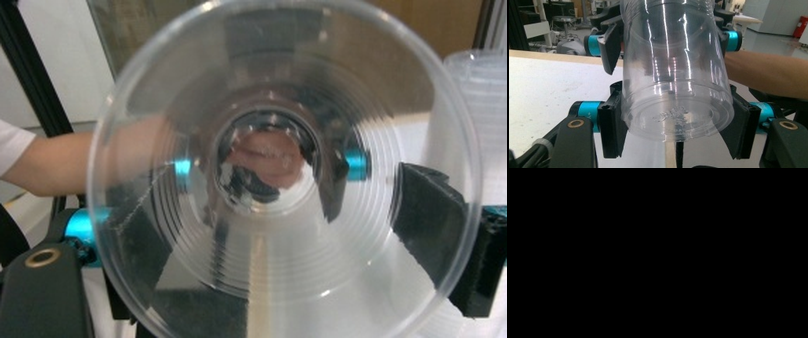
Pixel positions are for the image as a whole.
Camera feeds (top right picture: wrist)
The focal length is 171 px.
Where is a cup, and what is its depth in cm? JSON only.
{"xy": [674, 76], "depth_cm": 7.4}
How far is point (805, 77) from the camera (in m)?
0.291
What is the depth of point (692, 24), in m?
0.085
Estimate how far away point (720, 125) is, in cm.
8.4
